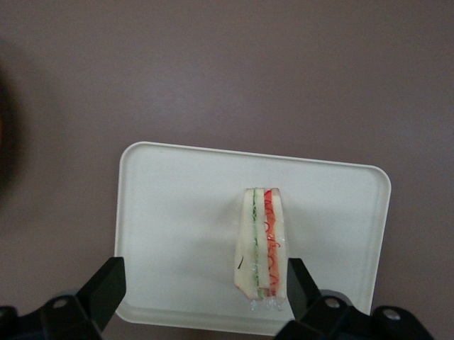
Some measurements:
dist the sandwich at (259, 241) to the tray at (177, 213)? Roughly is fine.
12 cm
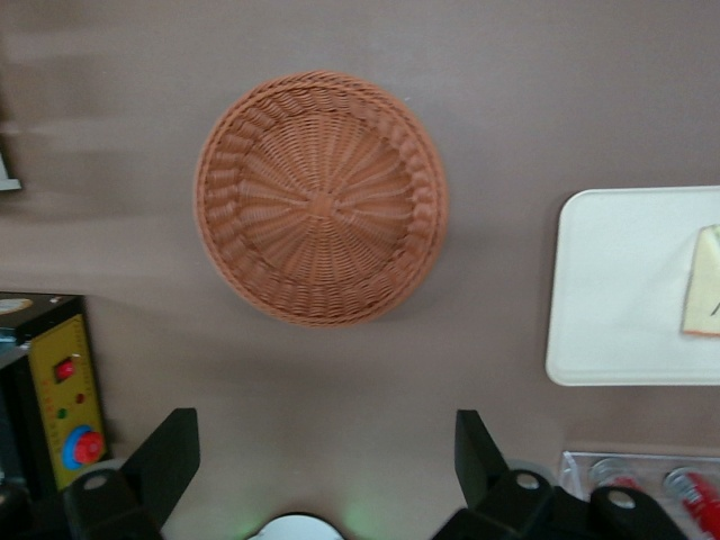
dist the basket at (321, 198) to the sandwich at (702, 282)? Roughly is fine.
49 cm
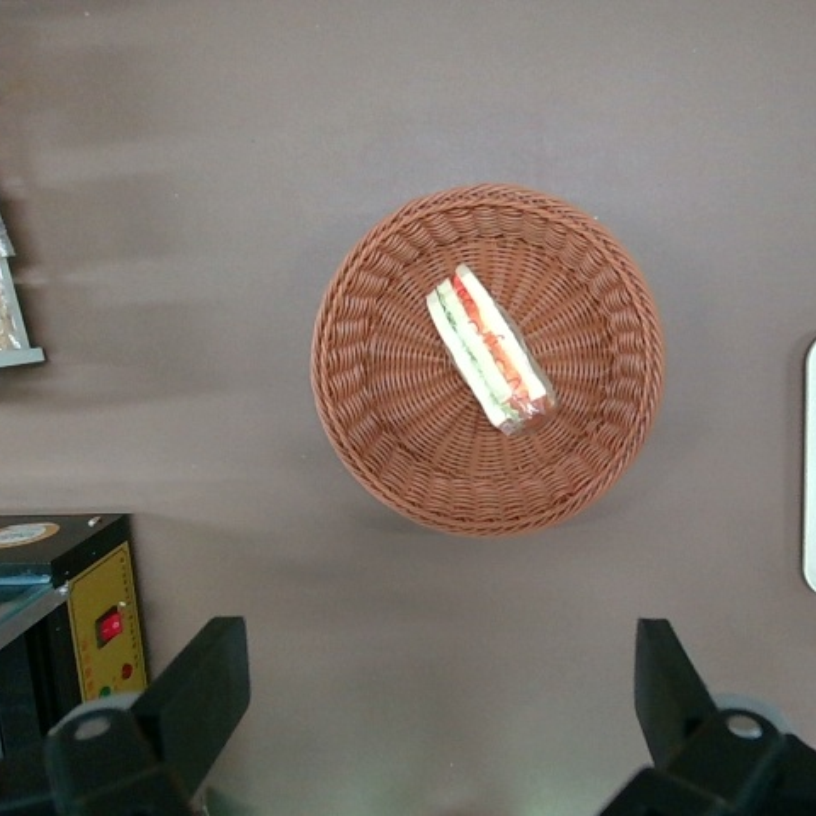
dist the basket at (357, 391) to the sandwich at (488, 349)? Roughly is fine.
14 cm
